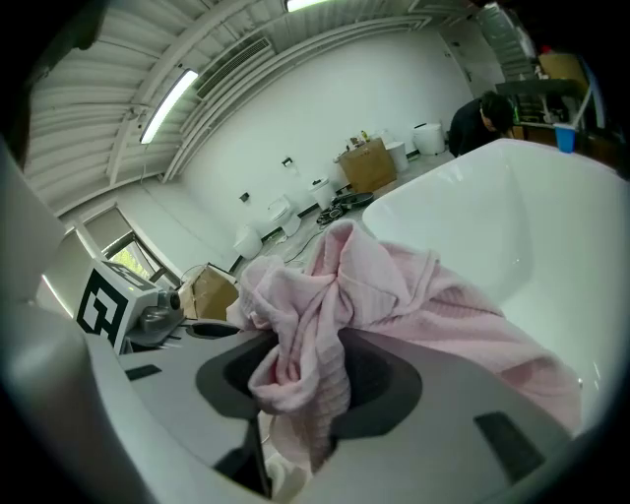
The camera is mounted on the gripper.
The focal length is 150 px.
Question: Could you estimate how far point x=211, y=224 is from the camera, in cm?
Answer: 296.4

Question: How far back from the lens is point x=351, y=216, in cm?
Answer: 174.7

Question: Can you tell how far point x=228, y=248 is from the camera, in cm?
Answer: 317.8

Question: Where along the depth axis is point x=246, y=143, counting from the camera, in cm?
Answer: 221.0

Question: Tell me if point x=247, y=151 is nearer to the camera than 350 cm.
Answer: Yes

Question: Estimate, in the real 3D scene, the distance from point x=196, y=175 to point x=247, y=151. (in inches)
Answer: 51.5

